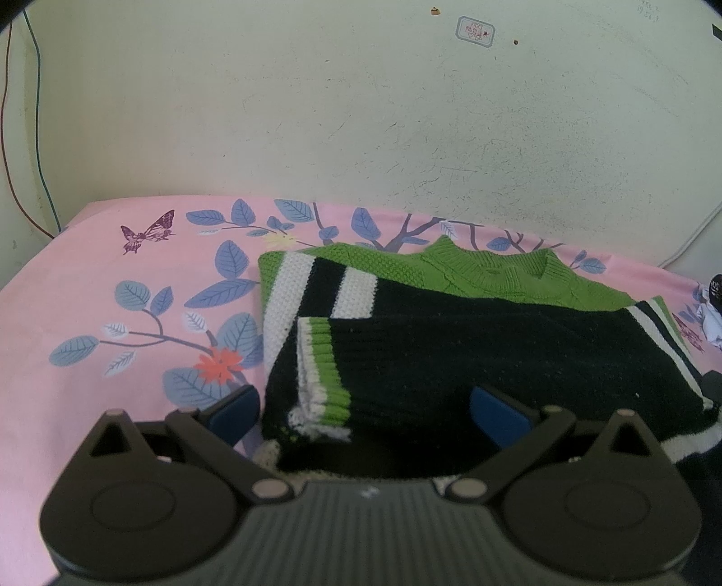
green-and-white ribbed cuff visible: Yes.
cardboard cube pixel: Not in frame.
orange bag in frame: No.
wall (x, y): (x=361, y=113)
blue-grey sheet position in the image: Not in frame.
